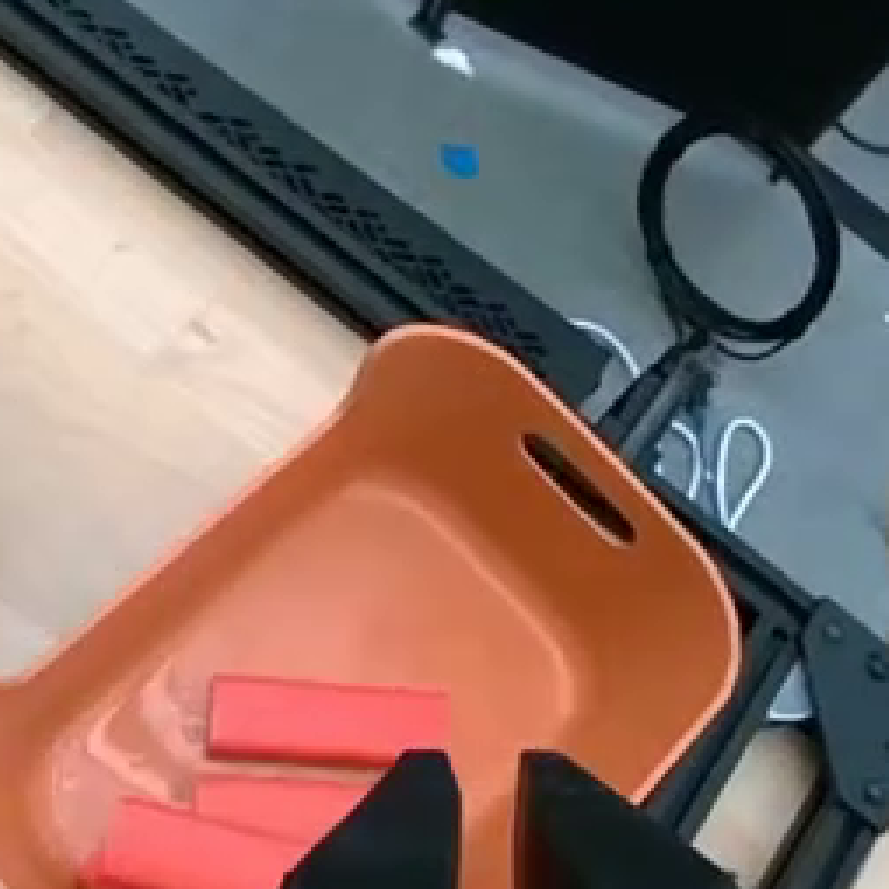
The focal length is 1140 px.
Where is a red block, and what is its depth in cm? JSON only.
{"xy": [306, 722], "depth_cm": 35.8}
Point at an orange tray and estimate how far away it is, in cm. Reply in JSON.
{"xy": [453, 554], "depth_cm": 39.8}
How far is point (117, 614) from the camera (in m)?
0.325
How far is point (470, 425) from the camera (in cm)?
36.3
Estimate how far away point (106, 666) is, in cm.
34.8
